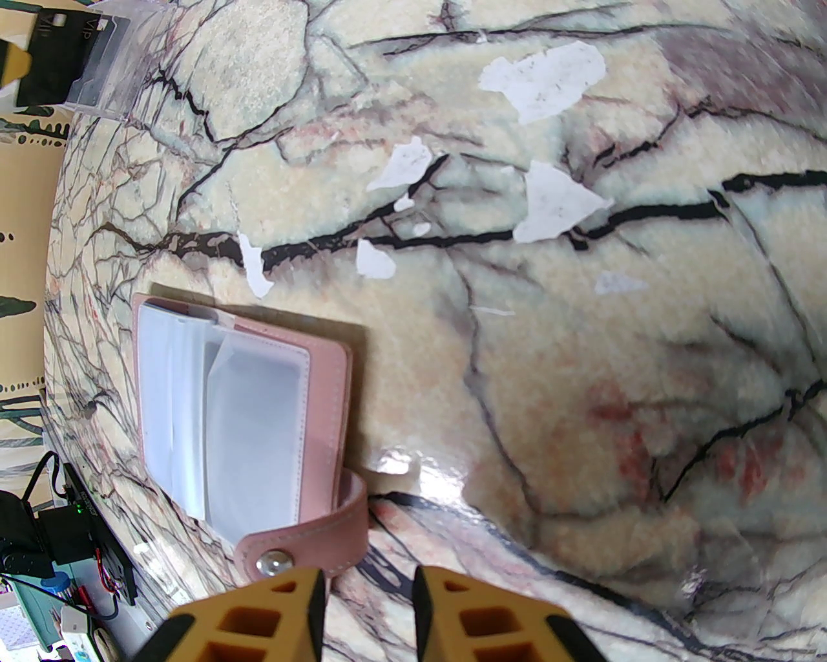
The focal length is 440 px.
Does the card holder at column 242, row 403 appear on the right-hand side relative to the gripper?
no
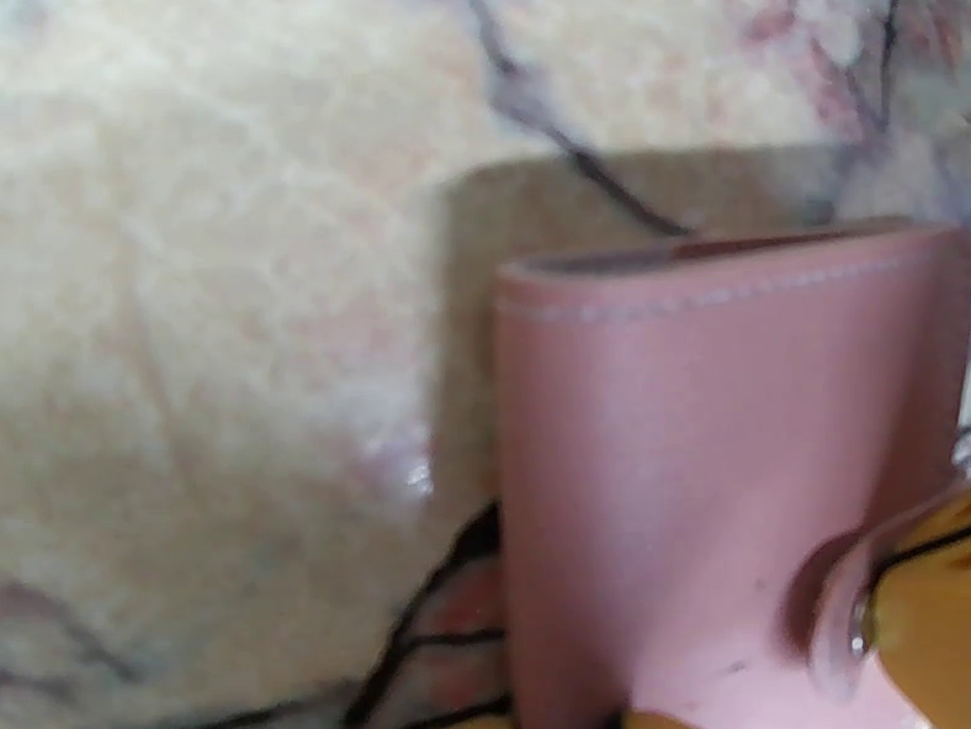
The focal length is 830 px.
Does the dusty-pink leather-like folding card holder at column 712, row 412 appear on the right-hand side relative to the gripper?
yes
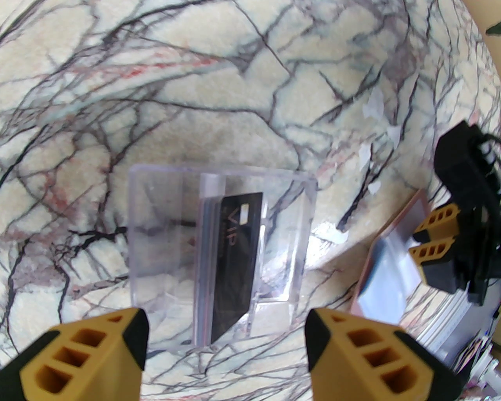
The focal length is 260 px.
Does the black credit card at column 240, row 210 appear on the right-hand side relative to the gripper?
yes
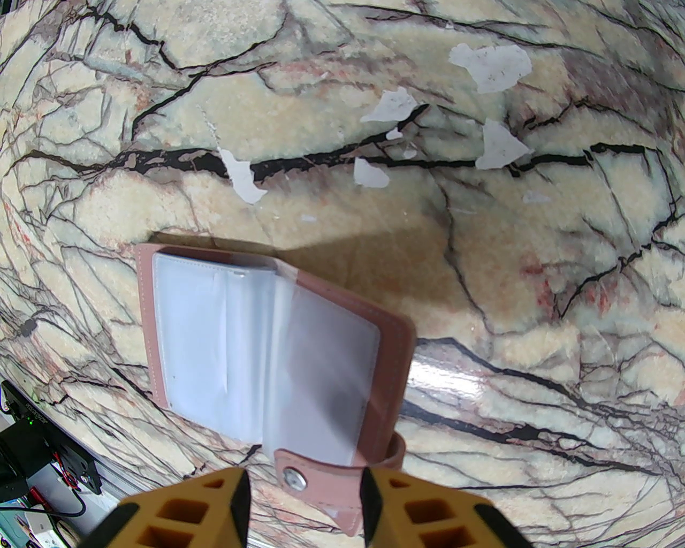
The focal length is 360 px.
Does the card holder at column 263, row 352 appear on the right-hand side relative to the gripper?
no
